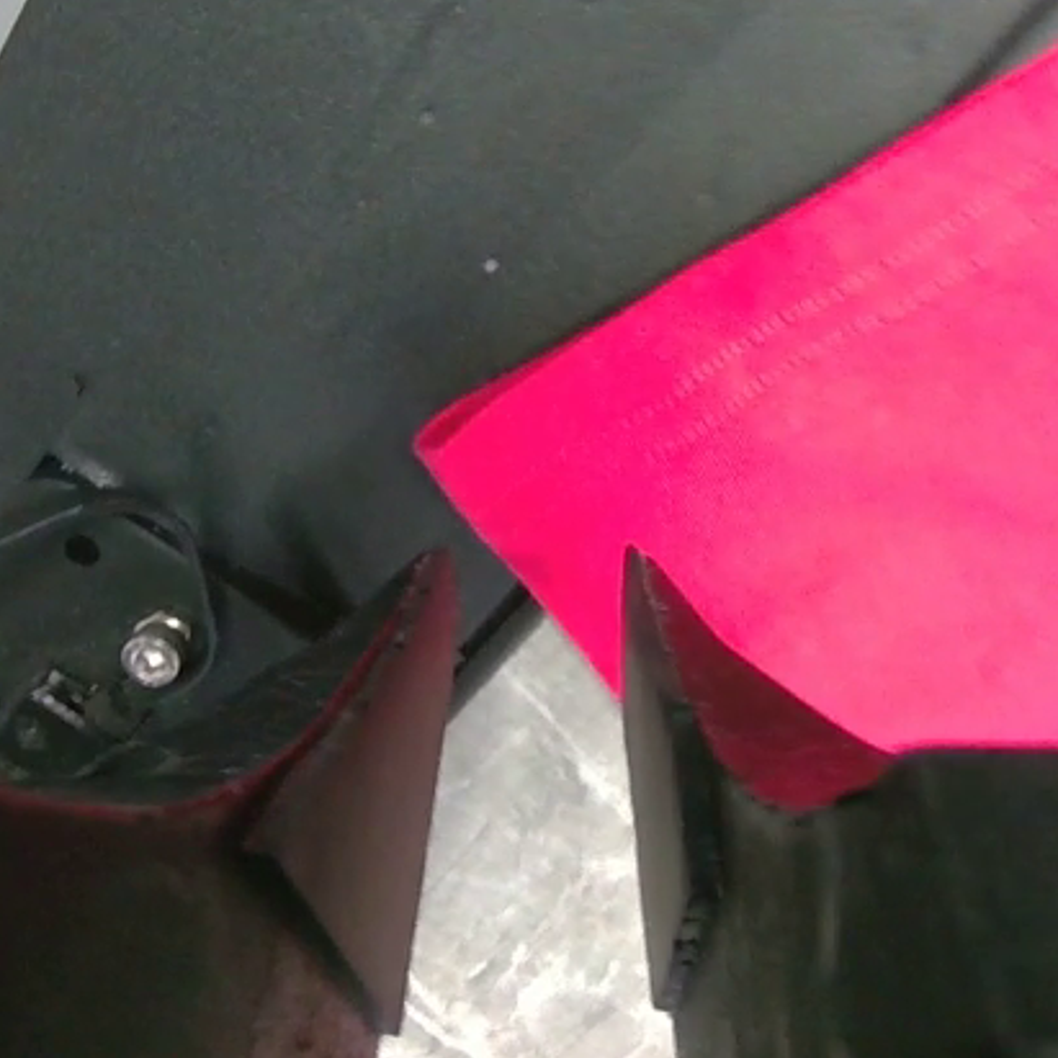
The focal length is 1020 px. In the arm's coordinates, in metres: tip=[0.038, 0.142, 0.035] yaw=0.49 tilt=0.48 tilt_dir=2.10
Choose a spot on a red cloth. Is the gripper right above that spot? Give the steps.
Red cloth: at (992, 444)
Where the gripper would land: (542, 506)
Gap right in the image ~ 0.076 m
Gap up in the image ~ 0.009 m
Image right, in the arm's axes = (cos(yaw), sin(yaw)) = (cos(0.49), sin(0.49)) = (0.882, 0.471)
Image up, in the arm's axes = (-sin(yaw), cos(yaw)) = (-0.471, 0.882)
Move = gap right * image right + gap up * image up = 0.076 * (0.882, 0.471) + 0.009 * (-0.471, 0.882) = (0.063, 0.044) m
Goal = tip + move = (0.038, 0.142) + (0.063, 0.044) = (0.101, 0.186) m
Length of the move = sqrt(0.063**2 + 0.044**2) = 0.077 m
Lined up (within 0.02 m)? 0.077 >= 0.02, so no
